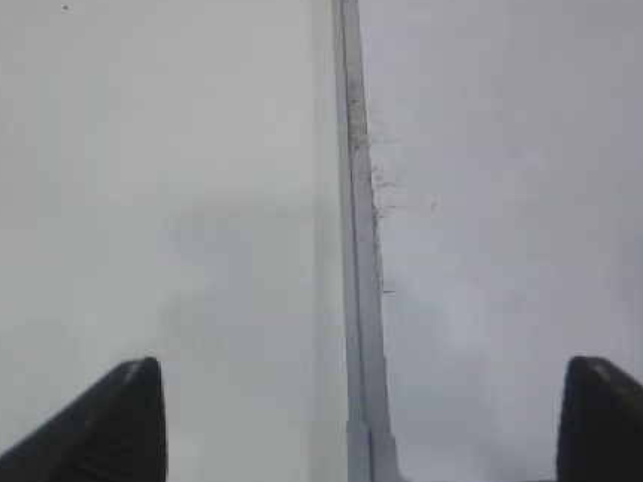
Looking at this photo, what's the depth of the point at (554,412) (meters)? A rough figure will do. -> 0.31
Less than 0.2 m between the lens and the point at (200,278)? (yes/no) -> No.
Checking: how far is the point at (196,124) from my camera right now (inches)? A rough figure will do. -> 18
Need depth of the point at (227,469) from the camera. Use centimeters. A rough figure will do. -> 32
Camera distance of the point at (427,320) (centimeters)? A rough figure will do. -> 35
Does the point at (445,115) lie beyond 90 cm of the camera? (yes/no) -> No.
